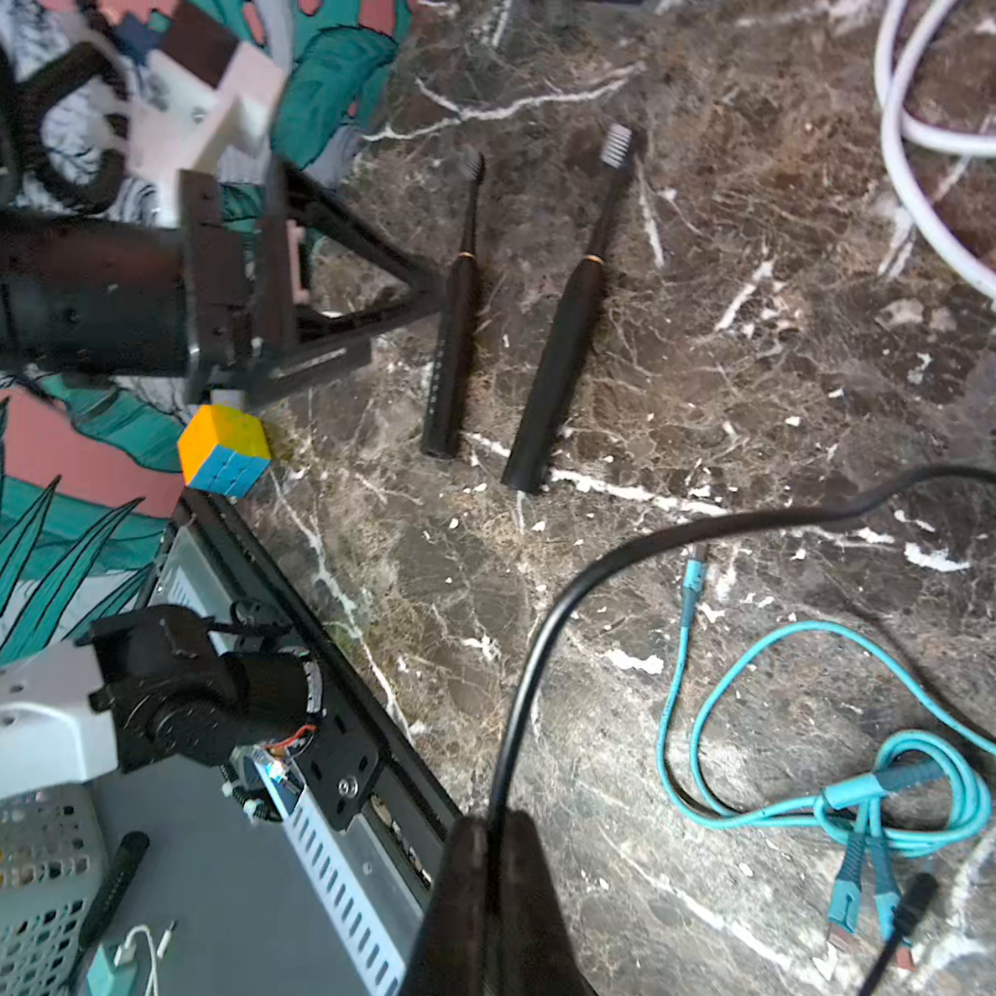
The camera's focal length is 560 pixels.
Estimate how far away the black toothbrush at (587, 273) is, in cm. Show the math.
Actual size ~ 21.1 cm
Edge pixels: (521, 491), (631, 130)
Apparent size = sqrt((631 - 521)**2 + (491 - 130)**2) = 377 px
Depth = focal length * actual size / apparent size = 560 * 21.1 / 377 = 31.3 cm
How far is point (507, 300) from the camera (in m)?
0.392
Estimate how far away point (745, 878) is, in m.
0.251
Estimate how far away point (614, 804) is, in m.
0.290
